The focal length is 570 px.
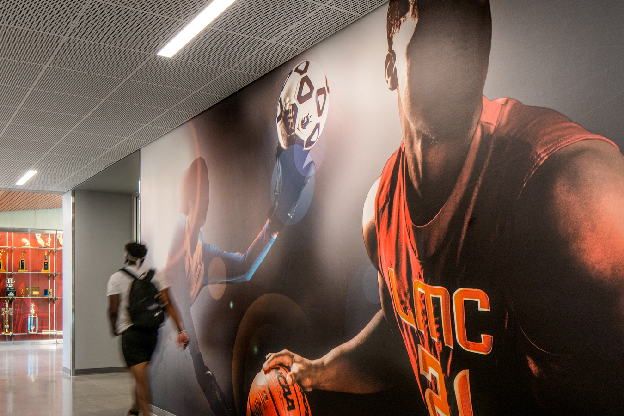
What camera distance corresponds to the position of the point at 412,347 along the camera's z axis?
3.23 meters

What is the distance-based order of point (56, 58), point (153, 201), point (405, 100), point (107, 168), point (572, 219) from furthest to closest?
point (107, 168), point (153, 201), point (56, 58), point (405, 100), point (572, 219)

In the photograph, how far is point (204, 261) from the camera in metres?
5.51

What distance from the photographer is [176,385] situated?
589 centimetres

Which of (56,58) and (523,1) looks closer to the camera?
(523,1)

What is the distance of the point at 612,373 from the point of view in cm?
237

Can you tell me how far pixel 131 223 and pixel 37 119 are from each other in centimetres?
428

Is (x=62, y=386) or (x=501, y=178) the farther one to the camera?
(x=62, y=386)

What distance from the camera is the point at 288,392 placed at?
13.9 feet

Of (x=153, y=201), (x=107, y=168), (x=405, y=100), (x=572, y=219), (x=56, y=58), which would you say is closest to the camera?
(x=572, y=219)

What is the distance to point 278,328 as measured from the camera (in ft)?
14.4

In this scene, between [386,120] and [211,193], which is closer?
[386,120]

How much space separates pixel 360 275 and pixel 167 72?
7.79 ft

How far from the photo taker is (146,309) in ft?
15.8

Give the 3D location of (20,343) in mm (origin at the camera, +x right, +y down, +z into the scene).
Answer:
(-7817, 3633, 14684)

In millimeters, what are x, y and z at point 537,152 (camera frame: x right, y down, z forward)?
(1022, -250, 2736)

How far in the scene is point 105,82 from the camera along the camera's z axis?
4.80 metres

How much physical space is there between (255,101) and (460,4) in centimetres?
216

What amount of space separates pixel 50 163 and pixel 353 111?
539cm

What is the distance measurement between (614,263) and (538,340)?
478 millimetres

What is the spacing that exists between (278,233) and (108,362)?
20.6 feet

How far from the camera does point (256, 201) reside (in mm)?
4779

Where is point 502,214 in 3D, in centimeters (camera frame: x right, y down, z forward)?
(91, 3, 285)
